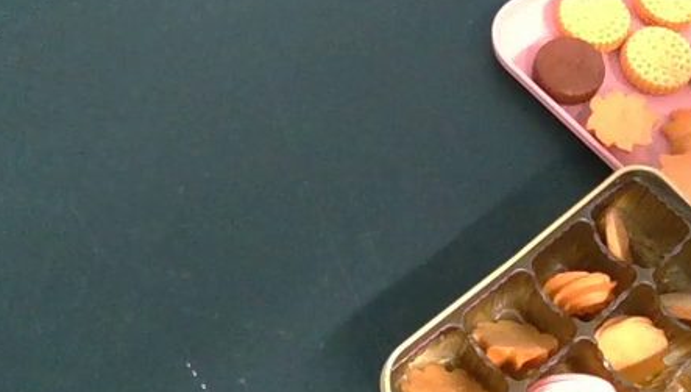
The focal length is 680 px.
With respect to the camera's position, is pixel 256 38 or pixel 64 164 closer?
pixel 64 164

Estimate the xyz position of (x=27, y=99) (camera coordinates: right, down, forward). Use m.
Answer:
(-0.186, -0.056, 0.432)

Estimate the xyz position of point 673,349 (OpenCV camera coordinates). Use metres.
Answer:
(0.158, 0.074, 0.308)

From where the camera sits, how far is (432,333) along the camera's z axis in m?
0.302

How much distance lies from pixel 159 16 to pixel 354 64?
0.129 metres

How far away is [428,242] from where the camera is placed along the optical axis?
0.378 meters

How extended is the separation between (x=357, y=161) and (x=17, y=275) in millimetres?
193

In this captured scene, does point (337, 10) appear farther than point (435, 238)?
Yes

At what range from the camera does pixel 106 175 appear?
40.7 centimetres

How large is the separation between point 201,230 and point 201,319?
0.051 meters

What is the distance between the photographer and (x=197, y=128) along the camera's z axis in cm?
41.8

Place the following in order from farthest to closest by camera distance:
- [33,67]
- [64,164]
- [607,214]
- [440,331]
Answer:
[33,67], [64,164], [607,214], [440,331]

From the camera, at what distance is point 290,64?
0.434 m

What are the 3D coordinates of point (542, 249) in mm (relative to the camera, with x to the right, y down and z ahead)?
(95, 25, 317)

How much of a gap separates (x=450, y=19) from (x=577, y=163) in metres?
0.128

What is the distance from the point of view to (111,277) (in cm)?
38.1

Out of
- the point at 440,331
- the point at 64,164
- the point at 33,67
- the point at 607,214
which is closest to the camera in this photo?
the point at 440,331

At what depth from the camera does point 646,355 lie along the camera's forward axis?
0.306m

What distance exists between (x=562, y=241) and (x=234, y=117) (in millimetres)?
208

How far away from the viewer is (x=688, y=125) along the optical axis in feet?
1.274

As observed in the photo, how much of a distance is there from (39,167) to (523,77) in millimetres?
286

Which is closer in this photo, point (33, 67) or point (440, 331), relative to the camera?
point (440, 331)

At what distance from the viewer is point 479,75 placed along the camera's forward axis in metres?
0.424
